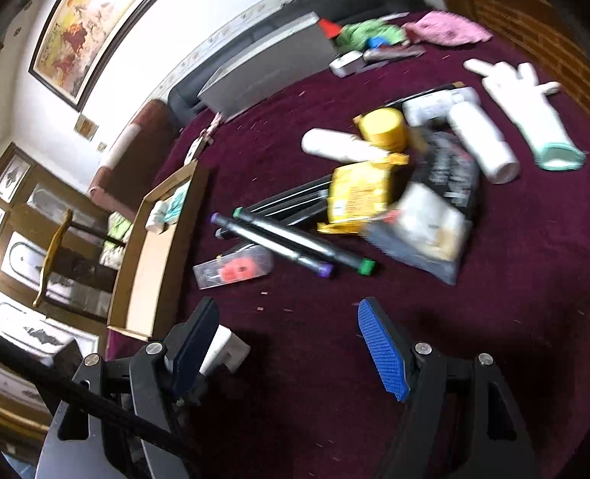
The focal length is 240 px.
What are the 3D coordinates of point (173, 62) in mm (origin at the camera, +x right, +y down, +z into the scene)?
(-879, -1316, 1194)

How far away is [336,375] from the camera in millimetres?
149

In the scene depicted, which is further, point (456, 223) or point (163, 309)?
point (163, 309)

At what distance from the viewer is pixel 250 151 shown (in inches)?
13.66

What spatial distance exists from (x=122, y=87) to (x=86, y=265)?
1606mm

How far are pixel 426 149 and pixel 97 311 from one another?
3.477 m

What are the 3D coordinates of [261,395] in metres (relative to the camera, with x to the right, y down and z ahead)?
(-0.028, 0.134, 0.169)

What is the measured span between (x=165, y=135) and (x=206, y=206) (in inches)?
60.77

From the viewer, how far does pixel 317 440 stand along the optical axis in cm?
12.8

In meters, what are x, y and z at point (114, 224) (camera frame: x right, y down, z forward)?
(-1.983, -0.175, 2.032)

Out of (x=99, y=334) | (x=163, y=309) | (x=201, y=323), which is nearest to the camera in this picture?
(x=201, y=323)

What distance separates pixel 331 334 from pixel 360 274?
0.051m

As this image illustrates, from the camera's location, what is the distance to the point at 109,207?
1126mm

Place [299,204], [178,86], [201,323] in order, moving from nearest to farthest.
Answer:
[201,323] < [299,204] < [178,86]

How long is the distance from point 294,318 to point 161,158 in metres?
1.660

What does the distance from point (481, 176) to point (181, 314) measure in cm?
35.7

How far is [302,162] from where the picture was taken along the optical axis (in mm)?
268

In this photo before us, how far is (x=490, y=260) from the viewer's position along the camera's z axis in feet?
0.403

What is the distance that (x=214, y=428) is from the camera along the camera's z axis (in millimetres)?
171

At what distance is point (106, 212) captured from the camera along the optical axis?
256.5 cm

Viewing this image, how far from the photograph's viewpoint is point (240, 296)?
228 mm

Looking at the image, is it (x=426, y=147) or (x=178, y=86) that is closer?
(x=426, y=147)

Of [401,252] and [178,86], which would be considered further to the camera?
[178,86]
